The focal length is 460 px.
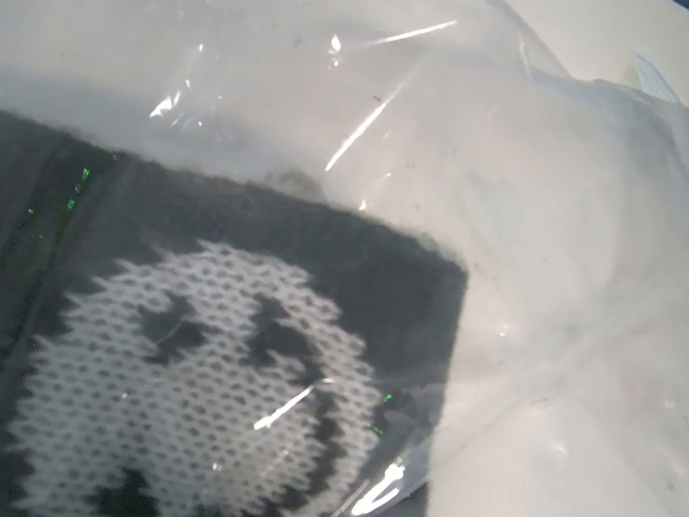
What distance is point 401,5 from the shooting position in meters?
0.195

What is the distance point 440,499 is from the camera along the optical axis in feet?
0.476

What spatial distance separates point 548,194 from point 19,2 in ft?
0.646

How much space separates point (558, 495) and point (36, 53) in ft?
0.688

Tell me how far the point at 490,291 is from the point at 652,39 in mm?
209

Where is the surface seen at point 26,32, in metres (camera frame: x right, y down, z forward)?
(-0.080, -0.054, 0.110)

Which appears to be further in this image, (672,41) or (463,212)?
(672,41)

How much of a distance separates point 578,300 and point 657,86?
0.504ft

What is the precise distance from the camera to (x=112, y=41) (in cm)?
12.2

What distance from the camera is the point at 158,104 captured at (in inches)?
4.97

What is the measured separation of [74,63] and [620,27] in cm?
28.1

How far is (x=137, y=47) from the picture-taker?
0.126m

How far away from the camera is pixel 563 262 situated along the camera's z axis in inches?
8.17

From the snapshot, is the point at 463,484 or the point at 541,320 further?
the point at 541,320

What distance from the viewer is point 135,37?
12.6cm

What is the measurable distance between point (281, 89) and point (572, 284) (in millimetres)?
136

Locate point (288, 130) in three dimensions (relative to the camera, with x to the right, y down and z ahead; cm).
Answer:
(-1.9, -3.6, 14.9)

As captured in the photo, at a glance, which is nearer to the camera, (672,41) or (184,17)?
(184,17)

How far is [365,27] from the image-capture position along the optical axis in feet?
0.591

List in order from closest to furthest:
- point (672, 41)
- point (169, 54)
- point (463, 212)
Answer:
point (169, 54) < point (463, 212) < point (672, 41)

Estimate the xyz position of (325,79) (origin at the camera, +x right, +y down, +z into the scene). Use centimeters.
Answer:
(-0.8, -5.4, 16.3)

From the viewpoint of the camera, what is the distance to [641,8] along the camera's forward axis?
1.023 ft

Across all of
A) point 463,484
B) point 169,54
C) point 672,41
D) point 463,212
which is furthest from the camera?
point 672,41
